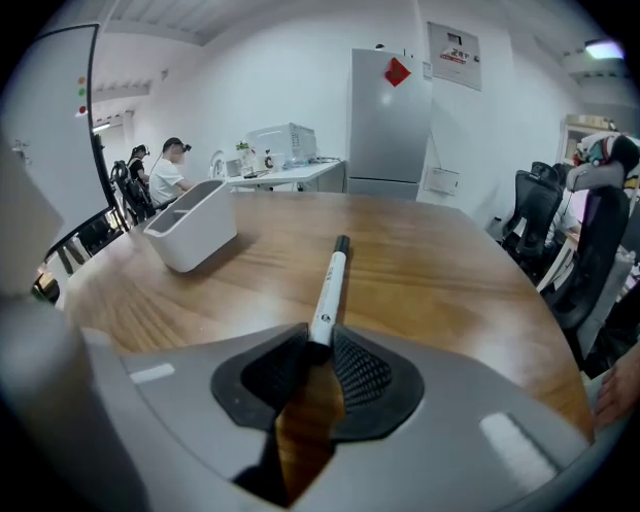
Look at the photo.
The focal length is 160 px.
What is the distance between the camera and point column 328, row 210? Use cm. Number only.
31.0
Estimate the real-world distance between point column 317, row 251 and point column 320, row 144. Use cm. Number only.
159.9
Let me know the depth of point column 368, row 269. Use cm. Number only.
17.1
Guess how far point column 320, row 144 is from the lens. Use cm. Number only.
134.9
So how far away from us is point column 242, row 208 in this picture? Use cm. Number only.
34.6
Point column 317, row 251 is less than 16 cm from camera, true?
no
How far back from the lens is point column 334, row 186? Use cm. Number only.
138.4
